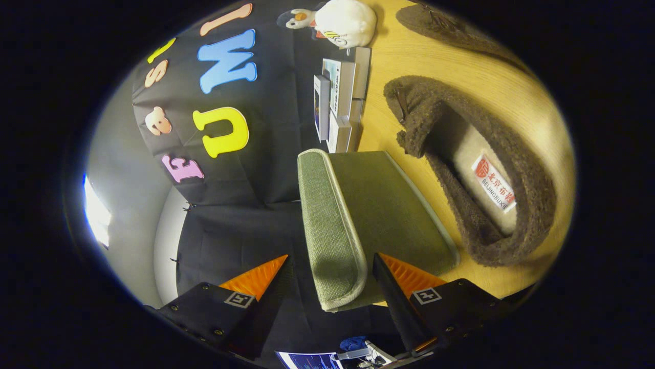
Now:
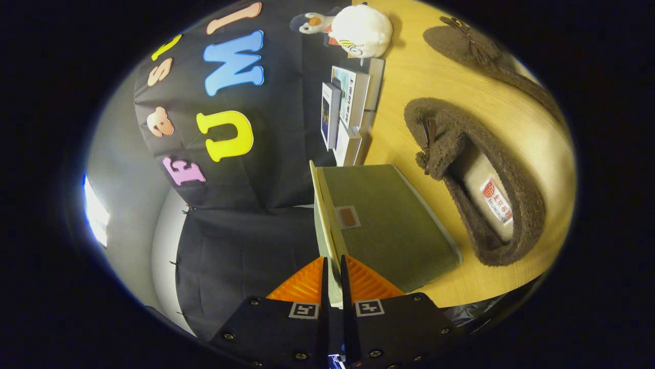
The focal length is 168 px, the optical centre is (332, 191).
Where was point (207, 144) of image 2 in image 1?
[204, 141]
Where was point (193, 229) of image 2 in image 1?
[194, 226]
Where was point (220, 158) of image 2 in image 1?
[217, 154]
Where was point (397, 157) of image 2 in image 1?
[387, 143]
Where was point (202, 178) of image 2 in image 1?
[201, 175]
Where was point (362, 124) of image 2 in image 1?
[352, 113]
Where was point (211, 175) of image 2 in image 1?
[209, 171]
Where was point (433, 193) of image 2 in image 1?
[424, 178]
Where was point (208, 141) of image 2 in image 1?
[204, 138]
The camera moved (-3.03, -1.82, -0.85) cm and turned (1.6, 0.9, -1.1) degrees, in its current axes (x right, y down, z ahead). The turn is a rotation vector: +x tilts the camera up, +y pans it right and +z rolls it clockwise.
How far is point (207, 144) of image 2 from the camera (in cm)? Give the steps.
Match in image 1: (204, 141)
Lens distortion: too large to triangulate
Depth by eye ≈ 72.4 cm
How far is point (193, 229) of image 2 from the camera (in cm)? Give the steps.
Match in image 1: (194, 226)
Lens distortion: too large to triangulate
Depth by eye ≈ 87.0 cm
